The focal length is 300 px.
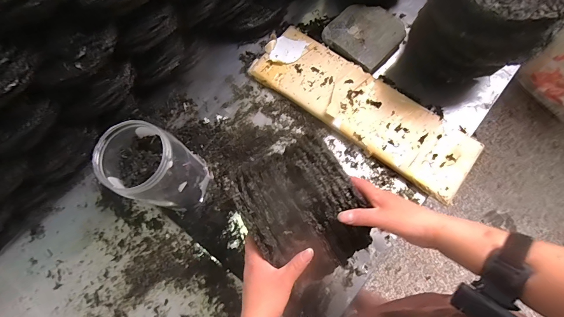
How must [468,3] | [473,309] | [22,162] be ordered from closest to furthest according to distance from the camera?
[473,309], [468,3], [22,162]

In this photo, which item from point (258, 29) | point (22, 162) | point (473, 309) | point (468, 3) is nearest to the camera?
point (473, 309)

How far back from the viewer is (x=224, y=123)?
2.197 ft

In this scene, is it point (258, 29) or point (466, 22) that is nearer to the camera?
point (466, 22)

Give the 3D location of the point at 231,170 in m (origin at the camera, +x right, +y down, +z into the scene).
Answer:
(-0.109, 0.026, 0.641)

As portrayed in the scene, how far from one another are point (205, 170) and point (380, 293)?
909mm

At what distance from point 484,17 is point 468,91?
8.96 inches

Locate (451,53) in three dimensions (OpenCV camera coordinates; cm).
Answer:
(32.4, -20.2, 56.9)

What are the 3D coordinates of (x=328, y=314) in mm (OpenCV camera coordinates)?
(88, 293, 559)

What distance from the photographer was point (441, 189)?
59.1 cm

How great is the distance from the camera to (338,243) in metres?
0.41

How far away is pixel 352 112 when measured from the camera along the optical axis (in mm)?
644

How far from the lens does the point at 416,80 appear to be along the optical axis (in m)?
0.70

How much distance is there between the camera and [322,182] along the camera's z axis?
39.0 centimetres

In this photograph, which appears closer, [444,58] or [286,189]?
[286,189]

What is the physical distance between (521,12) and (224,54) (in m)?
0.57

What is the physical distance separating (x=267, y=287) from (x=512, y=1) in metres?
0.57

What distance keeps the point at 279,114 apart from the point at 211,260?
341mm

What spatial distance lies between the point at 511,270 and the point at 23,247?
80.7 centimetres

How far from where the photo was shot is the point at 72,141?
22.84 inches

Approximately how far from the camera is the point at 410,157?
610mm

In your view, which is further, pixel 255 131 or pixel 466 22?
pixel 255 131

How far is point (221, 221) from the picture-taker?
2.008 ft
